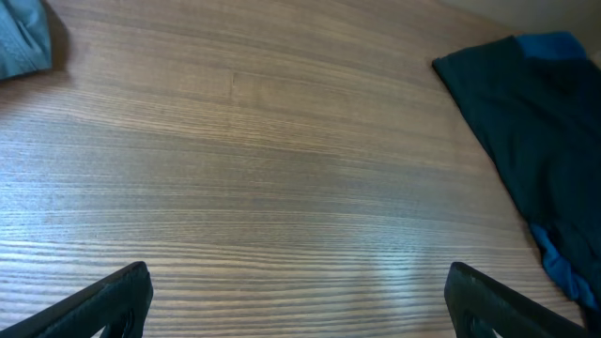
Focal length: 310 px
Which sits in front relative to the camera, the spot at (359, 141) or the spot at (226, 238)?
=> The spot at (226, 238)
Which one's nearer, the spot at (156, 121) or the spot at (302, 90)?
=> The spot at (156, 121)
Looking at this photo, is the spot at (397, 83) or the spot at (333, 202) farther from where the picture was taken?
=> The spot at (397, 83)
Tell me the distance from the camera to the spot at (257, 100). Use metres.
=> Approx. 0.397 m
What is the direct line distance between the spot at (333, 202) and the spot at (226, 238) in metres?
=> Approx. 0.139 m
how far away is the spot at (397, 83) from the spot at (359, 141)
Use metres.
=> Approx. 0.147 m
